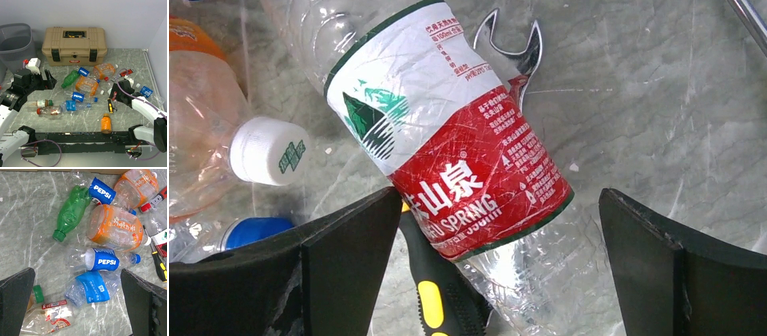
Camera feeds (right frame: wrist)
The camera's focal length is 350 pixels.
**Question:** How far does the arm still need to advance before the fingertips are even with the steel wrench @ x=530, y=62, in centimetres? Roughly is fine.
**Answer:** 5

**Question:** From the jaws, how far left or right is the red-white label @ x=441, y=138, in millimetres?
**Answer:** left by 17

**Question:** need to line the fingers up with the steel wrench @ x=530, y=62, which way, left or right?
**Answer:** right

